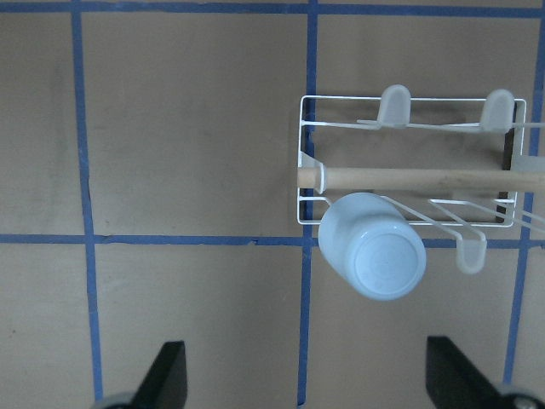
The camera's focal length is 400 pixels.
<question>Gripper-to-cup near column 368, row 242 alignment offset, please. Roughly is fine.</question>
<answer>2in right; 1in up.</answer>
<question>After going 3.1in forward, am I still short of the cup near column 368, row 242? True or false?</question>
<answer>True.</answer>
